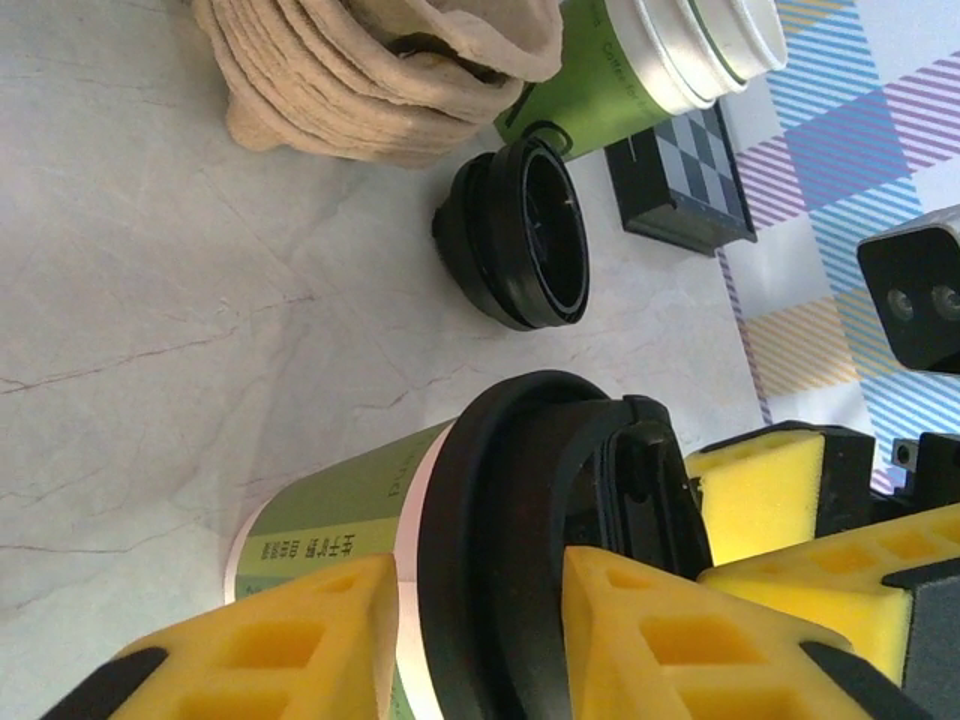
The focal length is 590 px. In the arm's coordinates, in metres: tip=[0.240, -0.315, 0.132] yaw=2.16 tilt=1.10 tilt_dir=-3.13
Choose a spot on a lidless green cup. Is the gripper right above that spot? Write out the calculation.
Lidless green cup: pixel (618, 86)
Where the gripper would land: (476, 584)
Offset right in the image: about 0.125 m
Offset up in the image: about 0.222 m
Image right, in the arm's axes = (cos(yaw), sin(yaw)) = (cos(2.16), sin(2.16)) = (-0.556, 0.831)
Image up, in the arm's axes = (-sin(yaw), cos(yaw)) = (-0.831, -0.556)
Move = offset right * image right + offset up * image up = 0.125 * (-0.556, 0.831) + 0.222 * (-0.831, -0.556) = (-0.254, -0.020) m
New position = tip + move = (0.240, -0.315) + (-0.254, -0.020) = (-0.014, -0.335) m
Distance to move = sqrt((-0.254)^2 + (-0.020)^2) = 0.255 m
Lined up (within 0.02 m)? 0.255 >= 0.02, so no
